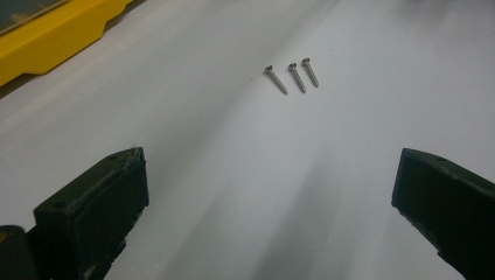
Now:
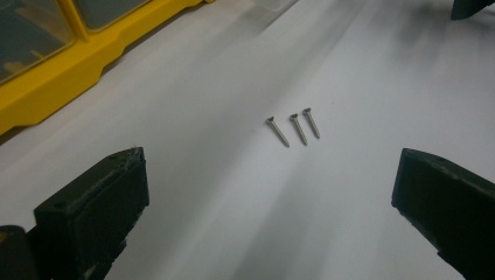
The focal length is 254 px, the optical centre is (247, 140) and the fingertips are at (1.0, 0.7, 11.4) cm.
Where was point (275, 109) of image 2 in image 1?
[274, 60]
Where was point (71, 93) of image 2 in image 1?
[76, 46]
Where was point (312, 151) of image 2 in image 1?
[311, 99]
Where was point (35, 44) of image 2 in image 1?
out of view
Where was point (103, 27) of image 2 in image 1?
out of view
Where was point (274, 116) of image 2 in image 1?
[273, 65]
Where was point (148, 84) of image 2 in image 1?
[151, 38]
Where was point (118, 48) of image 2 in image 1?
[121, 3]
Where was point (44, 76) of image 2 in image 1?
[48, 25]
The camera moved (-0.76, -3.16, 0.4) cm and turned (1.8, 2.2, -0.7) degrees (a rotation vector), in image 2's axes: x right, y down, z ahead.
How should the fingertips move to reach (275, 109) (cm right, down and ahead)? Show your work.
Same point in image 1: (274, 60)
Lens distortion: small
Without the rotation = (274, 60) rotated by (-1.8, -2.2, 0.7) degrees = (265, 69)
Disparity in y = 69 - 109 = -40 px
Pixels from centre = 69 - 140 = -71 px
Depth = (focal length * move down - pixels from centre * move ahead) / disparity = (254 * (-3.16) - (-71) * 0.4) / (-40) = (-802.64 - (-28.4)) / (-40) = -774.24 / (-40) = 19.4 cm
Right of the camera = (x - centre x) * depth / focal length = (275 - 247) * 19.4 / 254 = 2.1 cm
Down from the camera = (y - centre y) * depth / focal length = (109 - 140) * 19.4 / 254 = -2.4 cm
Offset = (right, down, depth) - fingertips = (2.1, -2.4, 19.4) - (1.0, 0.7, 11.4) = (1.1, -3.1, 8.0) cm
Between the fingers? no
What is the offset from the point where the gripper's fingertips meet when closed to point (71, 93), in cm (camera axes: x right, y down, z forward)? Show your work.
Same point in image 1: (76, 46)
Lens distortion: small
Without the rotation = (76, 46) rotated by (-1.8, -2.2, 0.7) degrees = (65, 50)
Disparity in y = 50 - 93 = -43 px
Pixels from centre = 50 - 140 = -90 px
Depth = (focal length * move down - pixels from centre * move ahead) / disparity = (254 * (-3.16) - (-90) * 0.4) / (-43) = (-802.64 - (-36)) / (-43) = -766.64 / (-43) = 17.8 cm
Right of the camera = (x - centre x) * depth / focal length = (71 - 247) * 17.8 / 254 = -12.3 cm
Down from the camera = (y - centre y) * depth / focal length = (93 - 140) * 17.8 / 254 = -3.3 cm
Offset = (right, down, depth) - fingertips = (-12.3, -3.3, 17.8) - (1.0, 0.7, 11.4) = (-13.3, -4.0, 6.4) cm
Between the fingers? no
